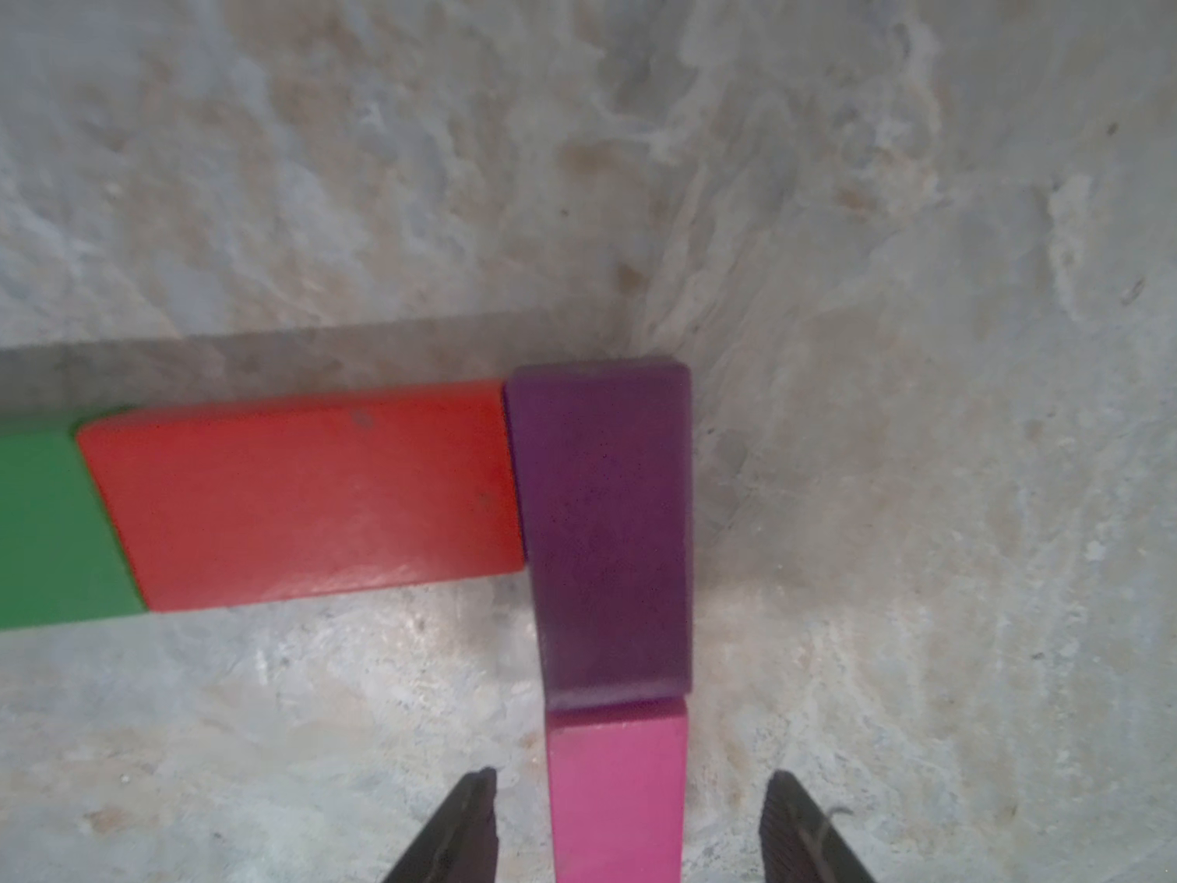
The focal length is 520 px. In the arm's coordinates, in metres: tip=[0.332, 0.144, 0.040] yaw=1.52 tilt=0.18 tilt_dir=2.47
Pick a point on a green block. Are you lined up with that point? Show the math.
Green block: pixel (6, 528)
Spot straight below the gripper: (625, 741)
Offset right in the image: about -0.094 m
Offset up in the image: about 0.047 m
Image right, in the arm's axes = (cos(yaw), sin(yaw)) = (cos(1.52), sin(1.52)) = (0.051, 0.999)
Image up, in the arm's axes = (-sin(yaw), cos(yaw)) = (-0.999, 0.051)
Move = offset right * image right + offset up * image up = -0.094 * (0.051, 0.999) + 0.047 * (-0.999, 0.051) = (-0.052, -0.092) m
New position = tip + move = (0.332, 0.144) + (-0.052, -0.092) = (0.280, 0.052) m
Length of the move = sqrt((-0.052)^2 + (-0.092)^2) = 0.106 m
Lined up (within 0.02 m)? 0.106 >= 0.02, so no
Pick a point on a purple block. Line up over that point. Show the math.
Purple block: pixel (602, 528)
Spot straight below the gripper: (625, 741)
Offset right in the image: about -0.004 m
Offset up in the image: about 0.044 m
Image right, in the arm's axes = (cos(yaw), sin(yaw)) = (cos(1.52), sin(1.52)) = (0.051, 0.999)
Image up, in the arm's axes = (-sin(yaw), cos(yaw)) = (-0.999, 0.051)
Move = offset right * image right + offset up * image up = -0.004 * (0.051, 0.999) + 0.044 * (-0.999, 0.051) = (-0.044, -0.002) m
New position = tip + move = (0.332, 0.144) + (-0.044, -0.002) = (0.288, 0.142) m
Length of the move = sqrt((-0.044)^2 + (-0.002)^2) = 0.044 m
Lined up already (within 0.02 m)? 0.044 >= 0.02, so no
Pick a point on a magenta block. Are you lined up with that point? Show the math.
Magenta block: pixel (618, 808)
Spot straight below the gripper: (625, 741)
Offset right in the image: about -0.001 m
Offset up in the image: about -0.017 m
Image right, in the arm's axes = (cos(yaw), sin(yaw)) = (cos(1.52), sin(1.52)) = (0.051, 0.999)
Image up, in the arm's axes = (-sin(yaw), cos(yaw)) = (-0.999, 0.051)
Move = offset right * image right + offset up * image up = -0.001 * (0.051, 0.999) + (-0.017) * (-0.999, 0.051) = (0.017, -0.002) m
New position = tip + move = (0.332, 0.144) + (0.017, -0.002) = (0.349, 0.142) m
Length of the move = sqrt(0.017^2 + (-0.002)^2) = 0.017 m
Lined up (within 0.02 m)? 0.017 < 0.02, so yes
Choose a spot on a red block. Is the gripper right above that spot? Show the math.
Red block: pixel (306, 500)
Spot straight below the gripper: (625, 741)
Offset right in the image: about -0.051 m
Offset up in the image: about 0.049 m
Image right, in the arm's axes = (cos(yaw), sin(yaw)) = (cos(1.52), sin(1.52)) = (0.051, 0.999)
Image up, in the arm's axes = (-sin(yaw), cos(yaw)) = (-0.999, 0.051)
Move = offset right * image right + offset up * image up = -0.051 * (0.051, 0.999) + 0.049 * (-0.999, 0.051) = (-0.052, -0.048) m
New position = tip + move = (0.332, 0.144) + (-0.052, -0.048) = (0.280, 0.096) m
Length of the move = sqrt((-0.052)^2 + (-0.048)^2) = 0.071 m
Lined up (within 0.02 m)? 0.071 >= 0.02, so no
